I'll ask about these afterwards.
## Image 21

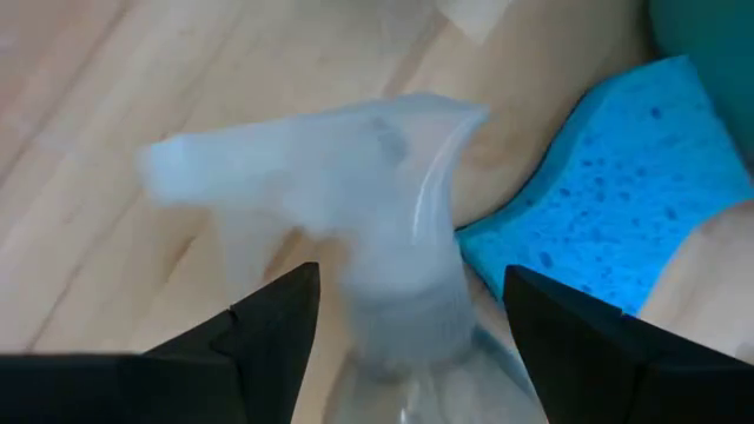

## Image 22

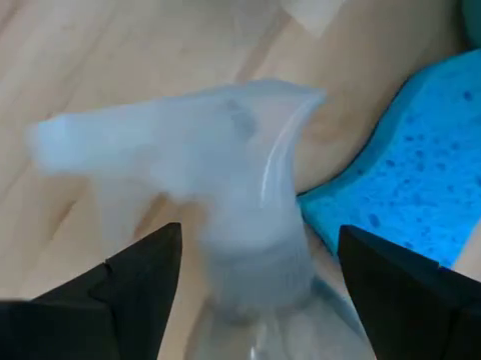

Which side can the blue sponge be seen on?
Right
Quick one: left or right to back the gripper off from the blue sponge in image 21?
Left
